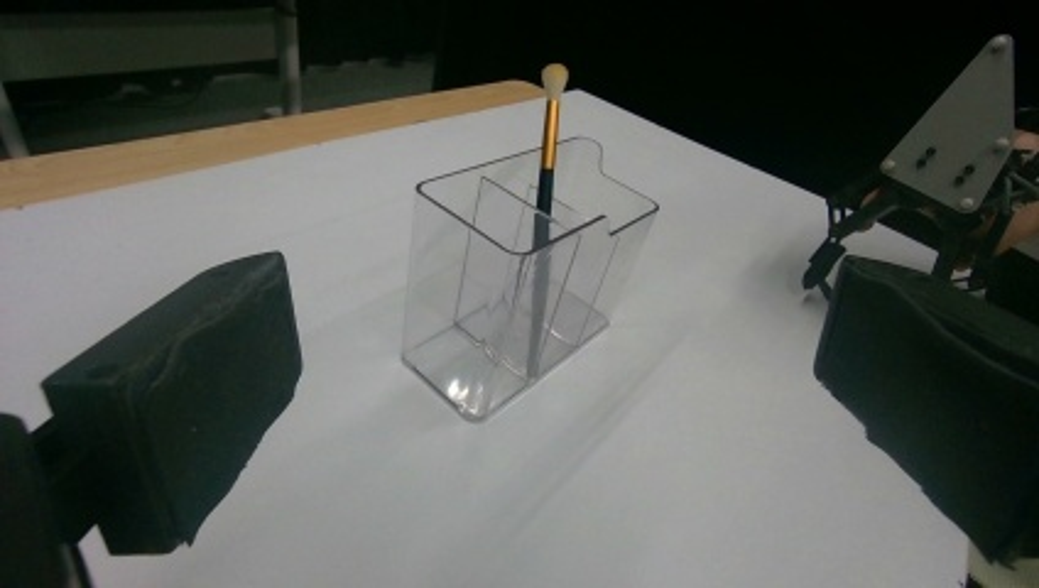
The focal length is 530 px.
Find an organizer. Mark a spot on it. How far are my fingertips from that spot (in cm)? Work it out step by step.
Where the fingertips would meet: at (543, 271), depth ≈ 10.8 cm
Organizer: at (518, 273), depth ≈ 20.2 cm
Ahead = object depth − fingertip depth = 20.2 − 10.8 = 9.4 cm
Right of the fingertips ≈ -0.5 cm
Down from the fingertips ≈ -0.3 cm
Straight-line distance = √(ahead² + right² + down²) = √(9.4² + (-0.5)² + (-0.3)²) = 9.4 cm
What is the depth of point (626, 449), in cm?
26.6
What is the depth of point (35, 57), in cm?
134.6
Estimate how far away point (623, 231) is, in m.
0.264
